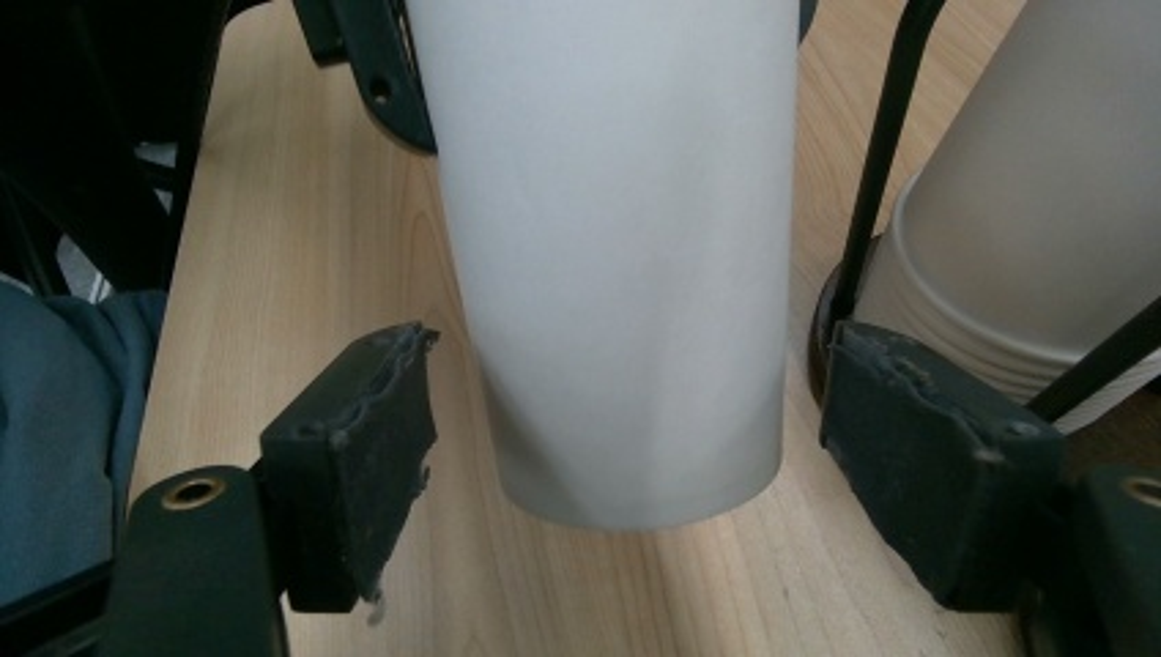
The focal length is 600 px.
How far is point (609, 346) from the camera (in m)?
0.10
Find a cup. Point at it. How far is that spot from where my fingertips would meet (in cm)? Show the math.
Where the fingertips would meet: at (626, 362), depth ≈ 11.2 cm
Cup: at (625, 247), depth ≈ 9.1 cm
Forward = object depth − fingertip depth = 9.1 − 11.2 = -2.1 cm
Right of the fingertips ≈ -0.2 cm
Down from the fingertips ≈ -1.9 cm
Distance = √(forward² + right² + down²) = √((-2.1)² + (-0.2)² + (-1.9)²) = 2.8 cm
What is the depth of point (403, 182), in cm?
29.8
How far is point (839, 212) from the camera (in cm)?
24.7
